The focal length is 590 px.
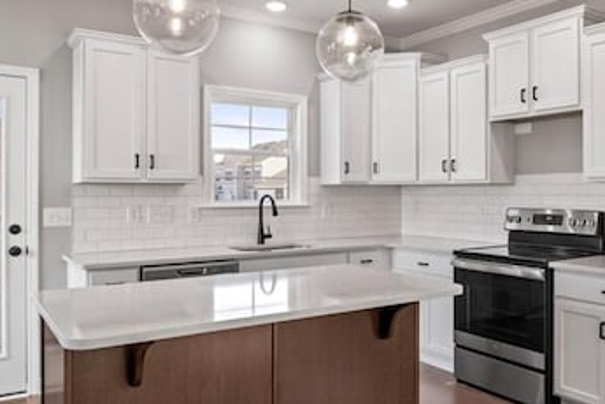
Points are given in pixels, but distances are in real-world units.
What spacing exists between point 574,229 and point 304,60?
2629mm

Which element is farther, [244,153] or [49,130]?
[244,153]

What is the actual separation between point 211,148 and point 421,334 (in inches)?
86.9

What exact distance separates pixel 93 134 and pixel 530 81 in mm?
2920

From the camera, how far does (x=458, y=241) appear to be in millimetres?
4902

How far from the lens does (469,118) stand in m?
4.45

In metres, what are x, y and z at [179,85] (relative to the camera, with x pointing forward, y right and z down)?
(4.26, -0.85, -0.82)

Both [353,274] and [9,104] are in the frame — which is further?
[9,104]

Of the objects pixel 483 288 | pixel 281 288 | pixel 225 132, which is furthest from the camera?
pixel 225 132

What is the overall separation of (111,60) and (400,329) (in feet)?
8.53

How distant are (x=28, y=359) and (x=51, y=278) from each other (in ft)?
1.77

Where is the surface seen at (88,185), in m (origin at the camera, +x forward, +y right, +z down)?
(4.24, -1.46, -0.11)

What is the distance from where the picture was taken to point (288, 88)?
16.7 ft

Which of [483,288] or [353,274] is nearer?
[353,274]

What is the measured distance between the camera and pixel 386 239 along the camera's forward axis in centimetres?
527

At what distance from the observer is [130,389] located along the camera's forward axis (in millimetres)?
2108

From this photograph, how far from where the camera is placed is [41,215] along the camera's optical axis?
13.5 ft

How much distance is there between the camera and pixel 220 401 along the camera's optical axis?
2.28m

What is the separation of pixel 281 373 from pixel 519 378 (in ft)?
6.31

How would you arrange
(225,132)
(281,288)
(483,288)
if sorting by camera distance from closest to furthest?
1. (281,288)
2. (483,288)
3. (225,132)

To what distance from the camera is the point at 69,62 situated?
422 cm

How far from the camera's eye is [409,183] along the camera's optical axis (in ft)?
16.2

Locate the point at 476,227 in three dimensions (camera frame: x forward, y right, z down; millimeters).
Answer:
(4835, 1455, 213)
